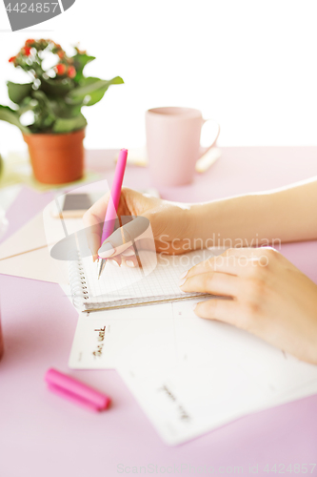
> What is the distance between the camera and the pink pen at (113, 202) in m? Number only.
0.595
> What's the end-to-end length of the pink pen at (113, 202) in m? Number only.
0.140
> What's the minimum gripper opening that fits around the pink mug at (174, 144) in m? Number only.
0.109
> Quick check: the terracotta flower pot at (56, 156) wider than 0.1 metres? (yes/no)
No.
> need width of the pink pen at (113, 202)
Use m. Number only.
0.010
